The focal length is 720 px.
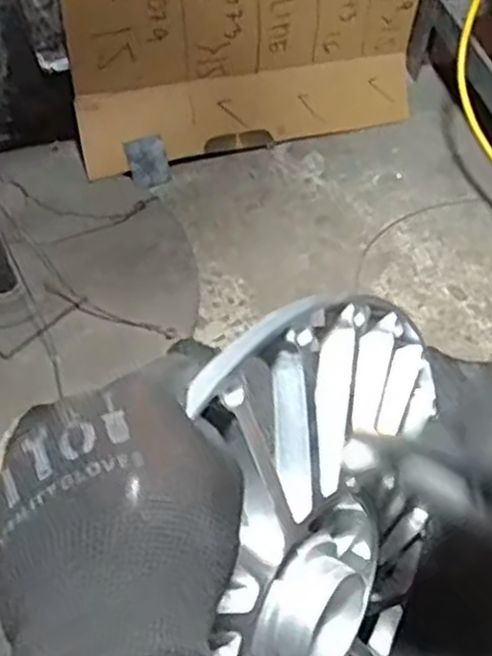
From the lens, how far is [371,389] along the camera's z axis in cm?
43.1

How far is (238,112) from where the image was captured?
1.08 meters

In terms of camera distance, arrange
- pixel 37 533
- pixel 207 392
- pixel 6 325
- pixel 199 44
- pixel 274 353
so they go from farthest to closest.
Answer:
1. pixel 199 44
2. pixel 6 325
3. pixel 274 353
4. pixel 207 392
5. pixel 37 533

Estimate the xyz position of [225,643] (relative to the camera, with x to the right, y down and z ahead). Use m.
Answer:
(-0.010, 0.153, 0.353)

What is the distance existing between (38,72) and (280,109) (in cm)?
35.3

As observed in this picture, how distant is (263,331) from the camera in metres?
0.34

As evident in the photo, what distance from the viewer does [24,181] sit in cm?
105.9

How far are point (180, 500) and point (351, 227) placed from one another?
0.83 meters

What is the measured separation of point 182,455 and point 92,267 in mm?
706

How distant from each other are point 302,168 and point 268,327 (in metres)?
0.80

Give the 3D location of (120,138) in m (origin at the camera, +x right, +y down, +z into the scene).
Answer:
(-0.182, -0.275, 1.051)

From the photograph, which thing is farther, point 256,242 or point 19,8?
point 256,242

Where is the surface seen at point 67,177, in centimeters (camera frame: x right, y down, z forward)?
(-26.3, -22.3, 107.1)

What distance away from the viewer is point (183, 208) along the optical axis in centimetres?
104.0

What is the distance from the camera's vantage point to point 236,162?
109.2cm

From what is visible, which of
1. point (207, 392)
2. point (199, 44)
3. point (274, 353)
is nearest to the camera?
point (207, 392)

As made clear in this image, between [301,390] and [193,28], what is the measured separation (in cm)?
77.4

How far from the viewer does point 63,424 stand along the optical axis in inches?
10.56

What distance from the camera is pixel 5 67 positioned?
0.97 meters

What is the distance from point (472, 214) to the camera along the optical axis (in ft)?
3.47

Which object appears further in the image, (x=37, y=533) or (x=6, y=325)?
(x=6, y=325)

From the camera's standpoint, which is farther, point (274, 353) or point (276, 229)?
point (276, 229)

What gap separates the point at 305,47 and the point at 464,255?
0.39 meters
